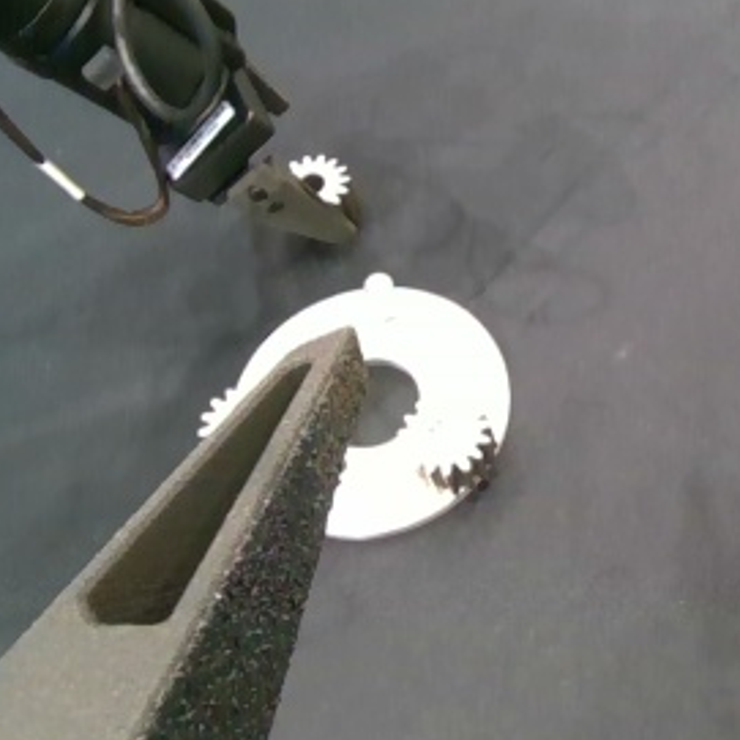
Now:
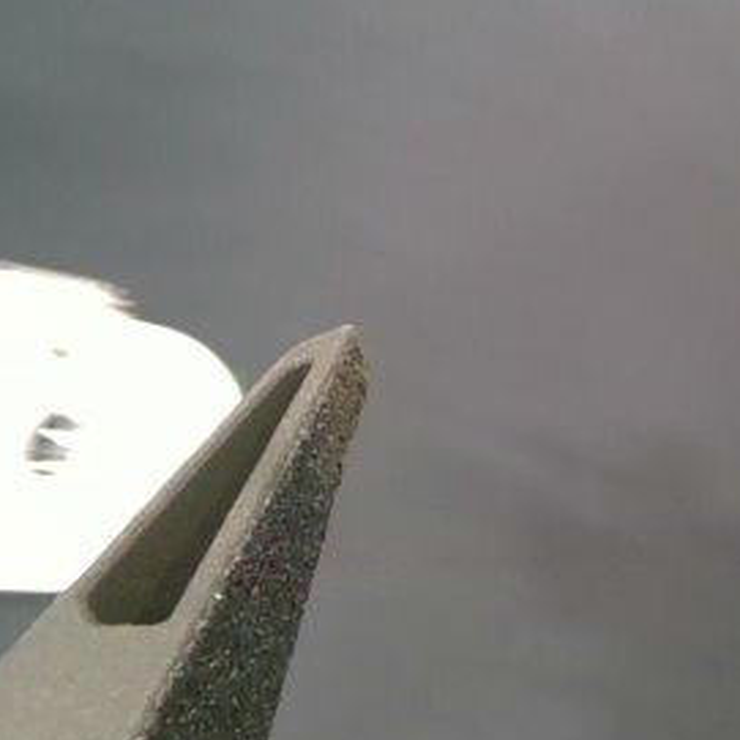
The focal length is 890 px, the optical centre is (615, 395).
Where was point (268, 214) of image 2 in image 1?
[581, 227]
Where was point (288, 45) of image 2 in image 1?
[616, 66]
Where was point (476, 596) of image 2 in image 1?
[738, 636]
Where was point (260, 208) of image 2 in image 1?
[574, 221]
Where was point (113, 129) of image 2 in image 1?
[453, 135]
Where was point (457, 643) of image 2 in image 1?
[714, 679]
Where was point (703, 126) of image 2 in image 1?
out of view
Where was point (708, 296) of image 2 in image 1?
out of view
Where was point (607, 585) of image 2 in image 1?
out of view
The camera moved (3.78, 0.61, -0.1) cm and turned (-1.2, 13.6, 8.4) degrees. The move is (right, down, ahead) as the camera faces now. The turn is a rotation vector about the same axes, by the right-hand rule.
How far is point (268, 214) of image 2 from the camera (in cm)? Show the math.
Match in image 1: (581, 227)
Lens distortion: small
Without the rotation = (581, 227) rotated by (1.2, -13.6, -8.4) degrees = (336, 223)
Shift in x = 336 - 268 = 68 px
Pixels from centre = 336 - 615 = -279 px
Depth = (focal length * move right - pixels from centre * move ahead) / shift = (890 * 3.78 - (-279) * (-0.1)) / 68 = (3364.2 - 27.9) / 68 = 3336.3 / 68 = 49.1 cm
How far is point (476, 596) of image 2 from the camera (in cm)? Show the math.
Match in image 1: (738, 636)
Lens distortion: small
Without the rotation = (738, 636) rotated by (1.2, -13.6, -8.4) degrees = (558, 609)
Shift in x = 558 - 476 = 82 px
Pixels from centre = 558 - 615 = -57 px
Depth = (focal length * move right - pixels from centre * move ahead) / shift = (890 * 3.78 - (-57) * (-0.1)) / 82 = (3364.2 - 5.7) / 82 = 3358.5 / 82 = 41.0 cm
